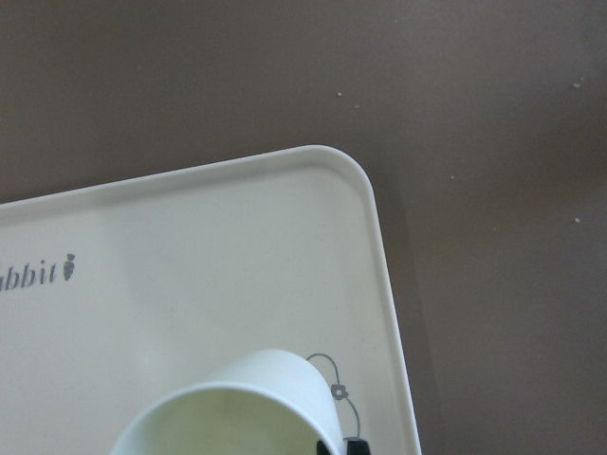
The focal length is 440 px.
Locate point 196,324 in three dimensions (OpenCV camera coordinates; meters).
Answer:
(-0.066, 0.060, 0.267)

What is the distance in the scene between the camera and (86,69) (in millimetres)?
278

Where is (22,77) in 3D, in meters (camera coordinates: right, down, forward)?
(-0.182, -0.096, 0.282)

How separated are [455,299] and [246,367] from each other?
0.408ft

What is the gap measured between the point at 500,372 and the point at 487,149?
0.128 m

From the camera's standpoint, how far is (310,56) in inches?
10.38

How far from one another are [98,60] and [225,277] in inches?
6.28

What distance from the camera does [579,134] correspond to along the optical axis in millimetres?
248

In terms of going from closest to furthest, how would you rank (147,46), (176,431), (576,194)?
(176,431) < (576,194) < (147,46)

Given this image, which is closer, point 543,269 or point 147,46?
point 543,269

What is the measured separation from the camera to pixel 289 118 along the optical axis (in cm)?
26.4

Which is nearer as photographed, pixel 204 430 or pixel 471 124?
pixel 204 430

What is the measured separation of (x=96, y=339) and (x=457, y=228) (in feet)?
0.754

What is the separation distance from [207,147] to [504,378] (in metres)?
0.221

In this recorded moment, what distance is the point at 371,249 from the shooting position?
256 millimetres

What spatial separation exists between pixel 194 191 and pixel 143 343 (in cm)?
9.9

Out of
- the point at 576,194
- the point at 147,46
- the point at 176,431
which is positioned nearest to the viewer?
the point at 176,431

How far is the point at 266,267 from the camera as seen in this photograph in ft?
0.863

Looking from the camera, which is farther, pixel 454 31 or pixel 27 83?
pixel 27 83

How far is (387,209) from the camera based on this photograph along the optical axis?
0.258m

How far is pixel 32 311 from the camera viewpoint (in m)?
0.277

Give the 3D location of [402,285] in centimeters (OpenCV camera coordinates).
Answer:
(5.7, 3.5, 25.6)

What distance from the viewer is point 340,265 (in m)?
0.258
